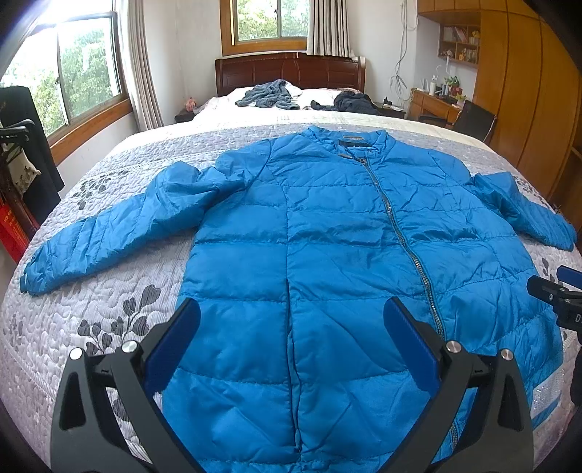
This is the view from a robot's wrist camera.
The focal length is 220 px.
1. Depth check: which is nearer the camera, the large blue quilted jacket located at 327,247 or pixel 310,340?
Pixel 310,340
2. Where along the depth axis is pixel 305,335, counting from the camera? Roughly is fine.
6 inches
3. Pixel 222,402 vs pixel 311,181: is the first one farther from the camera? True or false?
False
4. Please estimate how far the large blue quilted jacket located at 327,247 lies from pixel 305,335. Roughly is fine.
4 inches
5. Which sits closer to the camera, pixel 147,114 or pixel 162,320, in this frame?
Pixel 162,320
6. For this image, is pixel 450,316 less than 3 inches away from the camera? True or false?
False
